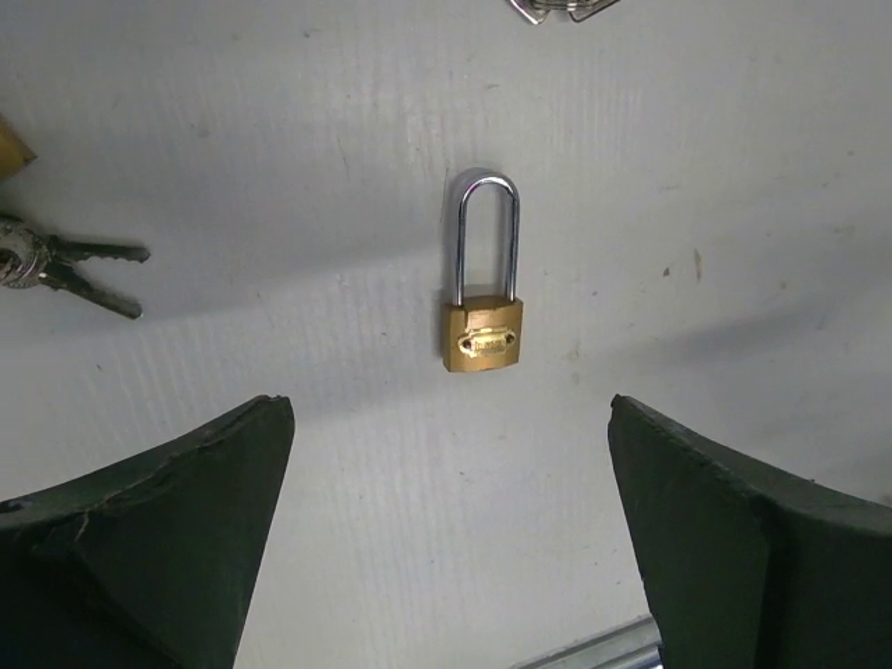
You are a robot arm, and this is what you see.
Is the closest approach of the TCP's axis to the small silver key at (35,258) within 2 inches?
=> no
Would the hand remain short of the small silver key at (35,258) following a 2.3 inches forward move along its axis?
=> no
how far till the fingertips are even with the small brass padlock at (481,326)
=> 2.0 inches
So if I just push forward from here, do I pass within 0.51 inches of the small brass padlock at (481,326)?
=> no
